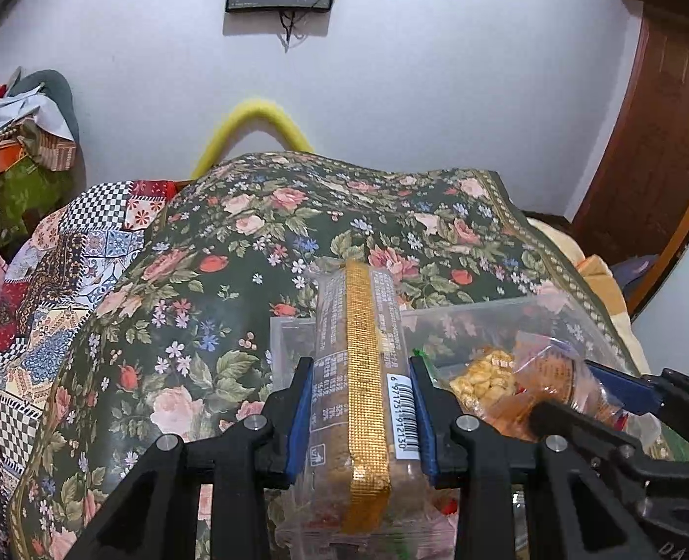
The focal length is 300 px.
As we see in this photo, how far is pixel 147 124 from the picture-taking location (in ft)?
3.126

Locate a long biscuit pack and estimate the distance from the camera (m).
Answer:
(360,379), 0.090 m

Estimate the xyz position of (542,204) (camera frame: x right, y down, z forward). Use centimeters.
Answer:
(136.0, -53.6, 172.4)

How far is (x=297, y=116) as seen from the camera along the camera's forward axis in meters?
1.123

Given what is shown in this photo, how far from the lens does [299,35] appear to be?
0.874 meters

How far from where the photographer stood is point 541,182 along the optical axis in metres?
1.580

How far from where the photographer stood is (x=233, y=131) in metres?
1.098

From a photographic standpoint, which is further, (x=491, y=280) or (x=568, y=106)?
(x=568, y=106)

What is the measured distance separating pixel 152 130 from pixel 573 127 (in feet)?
7.454

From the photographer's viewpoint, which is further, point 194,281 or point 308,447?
point 194,281

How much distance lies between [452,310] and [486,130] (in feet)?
4.938

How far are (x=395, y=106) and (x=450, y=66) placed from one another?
1.090ft

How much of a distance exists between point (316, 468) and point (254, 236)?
264mm

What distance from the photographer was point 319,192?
40.7cm

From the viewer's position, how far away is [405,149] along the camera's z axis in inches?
52.16

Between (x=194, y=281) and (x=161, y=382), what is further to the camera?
(x=194, y=281)

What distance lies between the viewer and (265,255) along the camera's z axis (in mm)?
284

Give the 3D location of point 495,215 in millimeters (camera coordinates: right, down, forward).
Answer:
(258, -113, 463)
